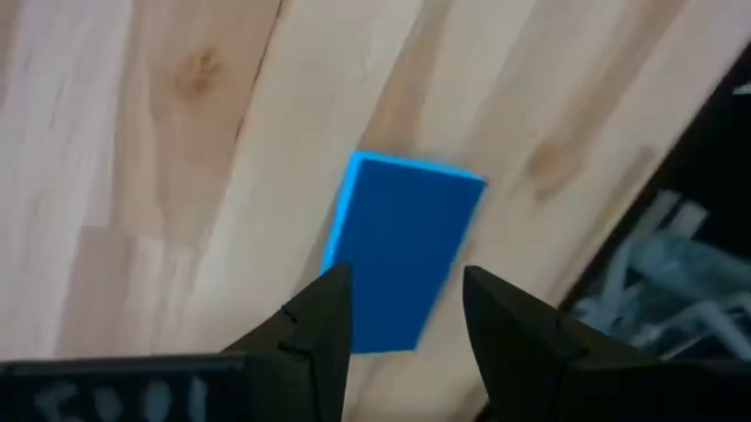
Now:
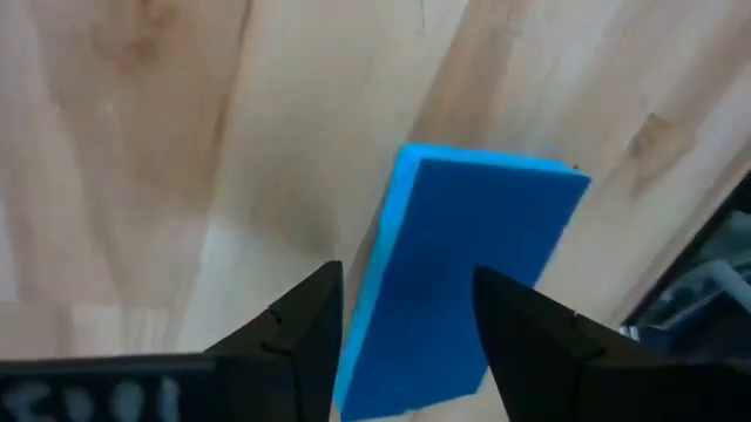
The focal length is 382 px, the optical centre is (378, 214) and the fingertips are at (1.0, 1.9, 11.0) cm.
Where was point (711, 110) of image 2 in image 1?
[591, 144]
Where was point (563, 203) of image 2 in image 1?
[466, 200]
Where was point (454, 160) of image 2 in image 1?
[384, 161]
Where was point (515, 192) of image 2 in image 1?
[430, 186]
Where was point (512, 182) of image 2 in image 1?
[426, 179]
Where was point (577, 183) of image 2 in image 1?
[475, 185]
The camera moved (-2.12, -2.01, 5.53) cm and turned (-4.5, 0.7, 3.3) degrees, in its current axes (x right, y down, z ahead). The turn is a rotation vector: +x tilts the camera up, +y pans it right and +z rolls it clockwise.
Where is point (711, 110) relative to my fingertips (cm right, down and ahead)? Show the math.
Match in image 1: (591, 144)
Lens distortion: small
Corrected for the turn = (591, 144) rotated by (4.5, -0.7, -3.3) degrees = (584, 101)
Disparity in x = 584 - 711 = -127 px
Pixels from centre = 584 - 378 = 206 px
Depth = (focal length * move right - pixels from centre * move ahead) / disparity = (382 * (-2.12) - 206 * 5.53) / (-127) = (-809.84 - 1139.18) / (-127) = -1949.02 / (-127) = 15.3 cm
Right of the camera: about 13.5 cm
Down from the camera: about -4.3 cm
From the fingertips = (right, down, depth) - fingertips = (13.5, -4.3, 15.3) - (1.0, 1.9, 11.0) = (12.5, -6.2, 4.3) cm
Between the fingers? no
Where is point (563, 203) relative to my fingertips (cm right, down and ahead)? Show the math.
Match in image 1: (466, 200)
Lens distortion: small
Corrected for the turn = (466, 200) rotated by (4.5, -0.7, -3.3) degrees = (460, 165)
Disparity in x = 460 - 563 = -103 px
Pixels from centre = 460 - 378 = 82 px
Depth = (focal length * move right - pixels from centre * move ahead) / disparity = (382 * (-2.12) - 82 * 5.53) / (-103) = (-809.84 - 453.46) / (-103) = -1263.3 / (-103) = 12.3 cm
Right of the camera = (x - centre x) * depth / focal length = (563 - 378) * 12.3 / 382 = 6.0 cm
Down from the camera = (y - centre y) * depth / focal length = (203 - 214) * 12.3 / 382 = -0.4 cm
From the fingertips = (right, down, depth) - fingertips = (6.0, -0.4, 12.3) - (1.0, 1.9, 11.0) = (5.0, -2.3, 1.3) cm
Between the fingers? no
